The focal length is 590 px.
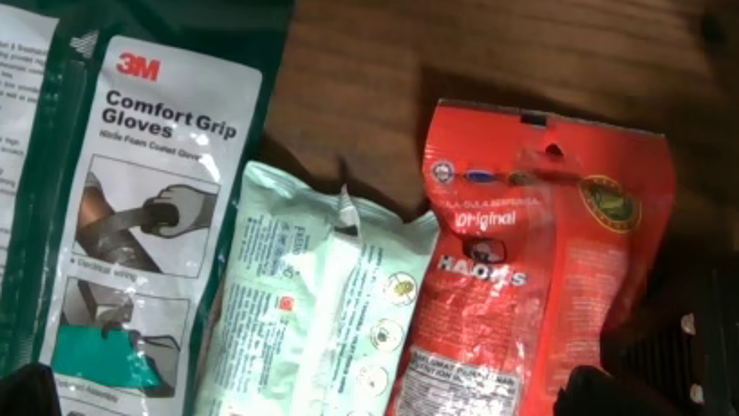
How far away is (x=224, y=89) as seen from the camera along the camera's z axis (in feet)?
0.738

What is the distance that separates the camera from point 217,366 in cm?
22.4

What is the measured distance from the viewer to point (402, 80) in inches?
9.89

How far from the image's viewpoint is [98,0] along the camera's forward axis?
0.215 meters

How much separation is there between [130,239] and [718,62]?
26.8 cm

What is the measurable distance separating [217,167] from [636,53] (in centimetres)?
19.1

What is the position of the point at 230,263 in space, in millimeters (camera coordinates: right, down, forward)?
(-54, 21, 223)

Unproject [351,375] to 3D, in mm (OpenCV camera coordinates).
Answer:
(-8, 65, 231)

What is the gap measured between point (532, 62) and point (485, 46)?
2.2cm

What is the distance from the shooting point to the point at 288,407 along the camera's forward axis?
0.745 feet

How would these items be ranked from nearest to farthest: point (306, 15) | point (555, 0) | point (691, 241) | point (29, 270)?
point (29, 270), point (306, 15), point (555, 0), point (691, 241)

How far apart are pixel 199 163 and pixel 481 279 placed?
0.385 feet

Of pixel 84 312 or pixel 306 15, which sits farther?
pixel 306 15

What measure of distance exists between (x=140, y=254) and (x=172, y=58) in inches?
3.01

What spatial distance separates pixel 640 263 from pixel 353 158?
12.3cm

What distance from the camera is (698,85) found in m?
0.280

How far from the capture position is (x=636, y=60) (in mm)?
273

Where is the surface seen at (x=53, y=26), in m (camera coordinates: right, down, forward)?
(-0.121, -0.070, 0.210)

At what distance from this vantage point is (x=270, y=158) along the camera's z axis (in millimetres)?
241

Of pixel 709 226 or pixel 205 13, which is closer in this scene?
pixel 205 13

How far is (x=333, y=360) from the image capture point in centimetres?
22.8

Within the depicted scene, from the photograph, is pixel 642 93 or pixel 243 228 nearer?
pixel 243 228

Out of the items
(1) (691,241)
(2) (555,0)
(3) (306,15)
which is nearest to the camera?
(3) (306,15)
